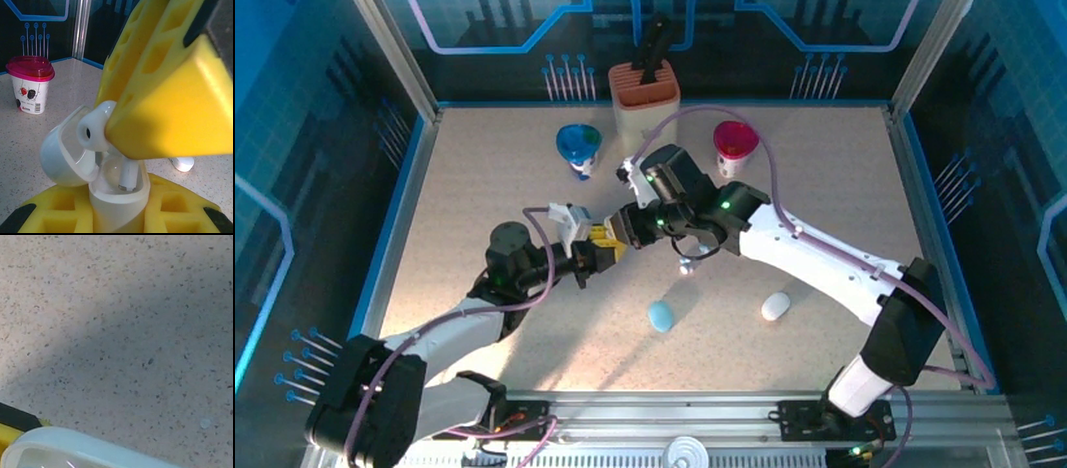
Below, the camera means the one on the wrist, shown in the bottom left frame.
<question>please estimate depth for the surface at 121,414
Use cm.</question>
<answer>32.7cm</answer>
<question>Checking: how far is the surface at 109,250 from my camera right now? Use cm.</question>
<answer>38.2cm</answer>
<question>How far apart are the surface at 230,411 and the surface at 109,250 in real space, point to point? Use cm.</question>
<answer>17.7cm</answer>
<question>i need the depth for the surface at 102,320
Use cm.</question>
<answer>35.9cm</answer>
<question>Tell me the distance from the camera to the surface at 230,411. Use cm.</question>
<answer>30.8cm</answer>
